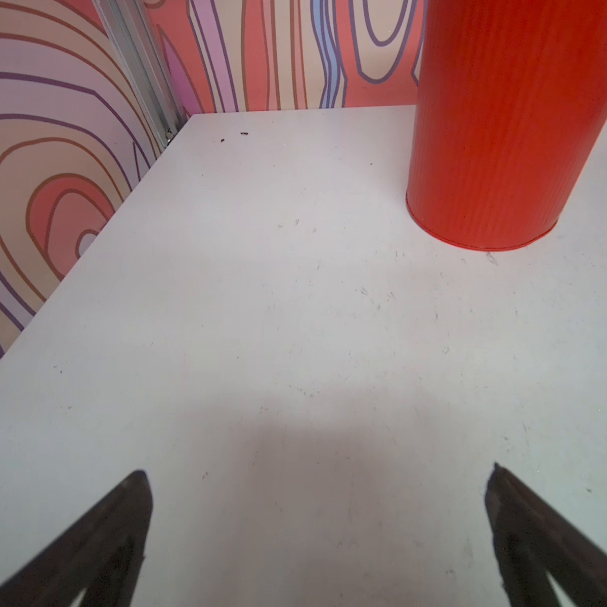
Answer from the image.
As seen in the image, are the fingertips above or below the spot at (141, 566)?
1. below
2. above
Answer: 2.
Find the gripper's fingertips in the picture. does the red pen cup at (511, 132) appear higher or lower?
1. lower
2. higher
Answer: 2.
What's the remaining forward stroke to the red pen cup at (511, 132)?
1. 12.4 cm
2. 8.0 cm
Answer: 1.
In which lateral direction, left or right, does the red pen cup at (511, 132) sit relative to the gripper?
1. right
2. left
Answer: 1.
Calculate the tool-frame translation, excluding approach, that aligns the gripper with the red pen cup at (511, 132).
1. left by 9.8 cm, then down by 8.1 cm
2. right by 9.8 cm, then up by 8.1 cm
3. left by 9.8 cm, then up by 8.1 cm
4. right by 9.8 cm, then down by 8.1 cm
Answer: 2.
